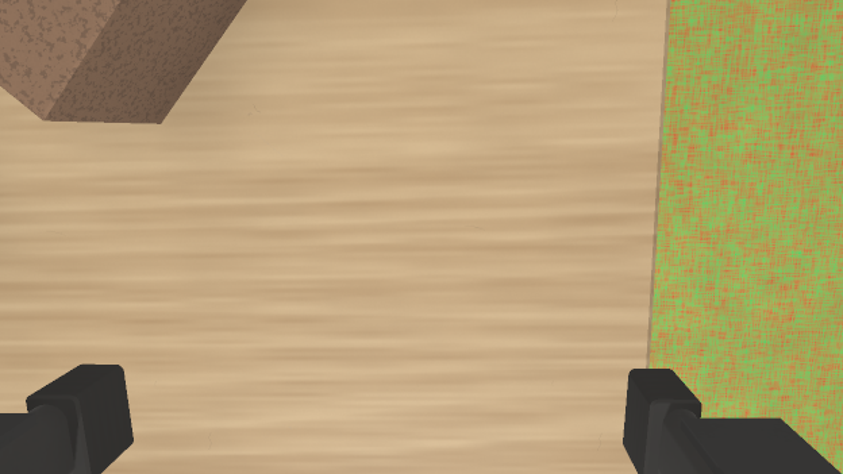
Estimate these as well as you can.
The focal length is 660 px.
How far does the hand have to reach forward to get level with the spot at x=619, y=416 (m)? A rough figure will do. 0.16 m.
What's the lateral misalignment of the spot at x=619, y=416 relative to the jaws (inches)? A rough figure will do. Right: 3 in.
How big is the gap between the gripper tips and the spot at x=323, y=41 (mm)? 191 mm.
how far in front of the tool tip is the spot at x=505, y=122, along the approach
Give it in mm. 162 mm.
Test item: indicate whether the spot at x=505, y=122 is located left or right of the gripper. Right.
